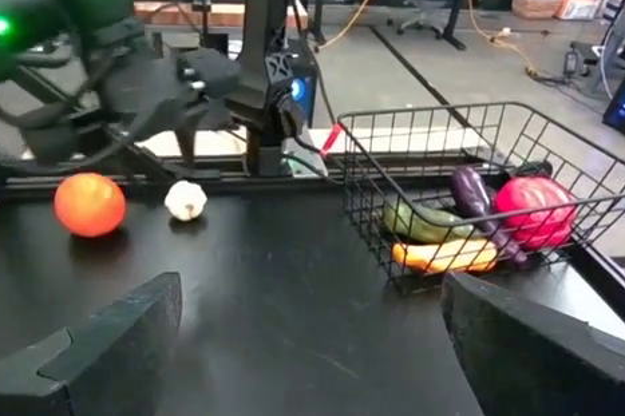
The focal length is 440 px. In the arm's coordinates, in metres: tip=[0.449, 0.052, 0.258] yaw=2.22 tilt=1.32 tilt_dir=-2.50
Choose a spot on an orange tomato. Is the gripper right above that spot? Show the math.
Orange tomato: at (88, 195)
Spot straight below the gripper: below the picture
Error right in the picture ≈ -0.217 m
Error up in the picture ≈ 0.326 m
Picture right, in the arm's axes = (cos(yaw), sin(yaw)) = (cos(2.22), sin(2.22)) = (-0.605, 0.797)
Picture up, in the arm's axes = (-sin(yaw), cos(yaw)) = (-0.797, -0.605)
Move = error right * picture right + error up * picture up = -0.217 * (-0.605, 0.797) + 0.326 * (-0.797, -0.605) = (-0.129, -0.370) m
Target = tip + move = (0.449, 0.052) + (-0.129, -0.370) = (0.320, -0.318) m
Distance to move = sqrt((-0.129)^2 + (-0.370)^2) = 0.392 m
Lined up (within 0.02 m)? 0.392 >= 0.02, so no
